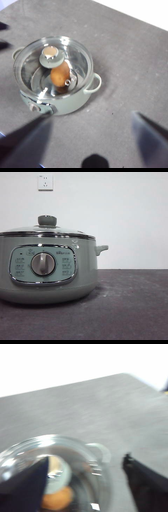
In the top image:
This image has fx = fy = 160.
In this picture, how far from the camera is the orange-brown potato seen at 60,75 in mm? 502
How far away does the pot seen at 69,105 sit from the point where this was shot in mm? 474
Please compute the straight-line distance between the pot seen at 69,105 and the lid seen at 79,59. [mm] 165
